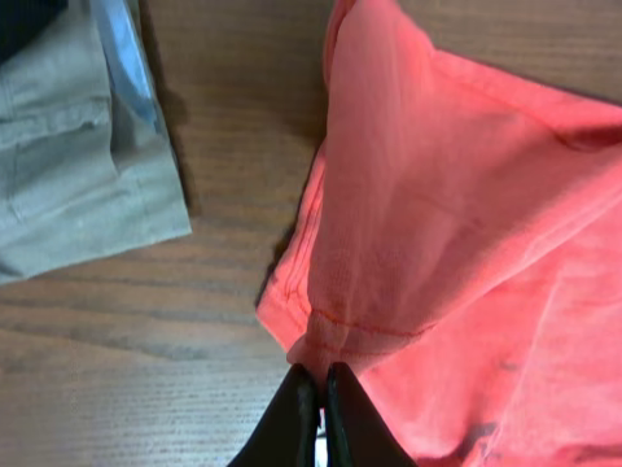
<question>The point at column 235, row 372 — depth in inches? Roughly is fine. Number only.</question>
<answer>8</answer>
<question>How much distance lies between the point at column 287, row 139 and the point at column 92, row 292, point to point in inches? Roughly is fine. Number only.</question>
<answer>5</answer>
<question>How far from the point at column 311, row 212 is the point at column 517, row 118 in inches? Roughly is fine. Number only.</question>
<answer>5</answer>
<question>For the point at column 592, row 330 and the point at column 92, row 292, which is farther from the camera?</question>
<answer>point at column 592, row 330</answer>
